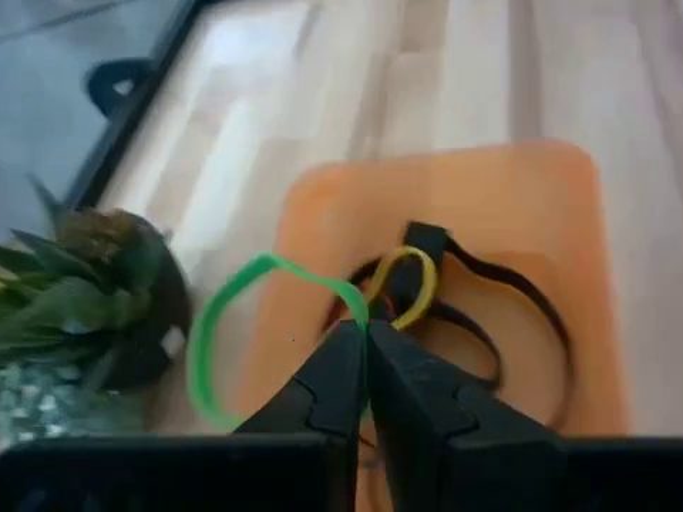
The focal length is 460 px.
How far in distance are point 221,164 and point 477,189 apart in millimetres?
214

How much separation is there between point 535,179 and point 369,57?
0.708 ft

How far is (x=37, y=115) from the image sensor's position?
7.791 ft

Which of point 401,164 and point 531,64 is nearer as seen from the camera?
point 401,164

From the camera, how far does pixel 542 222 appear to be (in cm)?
21.3

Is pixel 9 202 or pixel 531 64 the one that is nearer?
pixel 531 64

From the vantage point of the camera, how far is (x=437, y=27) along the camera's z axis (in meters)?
0.354

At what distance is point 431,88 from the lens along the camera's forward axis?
32.1 centimetres

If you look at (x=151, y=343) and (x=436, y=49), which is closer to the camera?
(x=151, y=343)

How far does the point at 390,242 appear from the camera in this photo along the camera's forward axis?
9.47 inches

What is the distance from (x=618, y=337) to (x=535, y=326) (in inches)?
1.28

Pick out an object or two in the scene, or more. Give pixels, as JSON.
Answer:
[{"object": "green rubber band", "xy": [218, 334]}]

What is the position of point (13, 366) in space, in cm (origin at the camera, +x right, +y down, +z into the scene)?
(-14.6, 4.9, 19.6)

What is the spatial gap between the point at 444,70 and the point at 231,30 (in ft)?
0.800

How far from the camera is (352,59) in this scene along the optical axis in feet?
1.208

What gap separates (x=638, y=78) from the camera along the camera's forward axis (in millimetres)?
269

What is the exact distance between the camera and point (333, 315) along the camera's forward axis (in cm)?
23.2

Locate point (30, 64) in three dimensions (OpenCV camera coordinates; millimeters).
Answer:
(-1924, -1185, 2747)
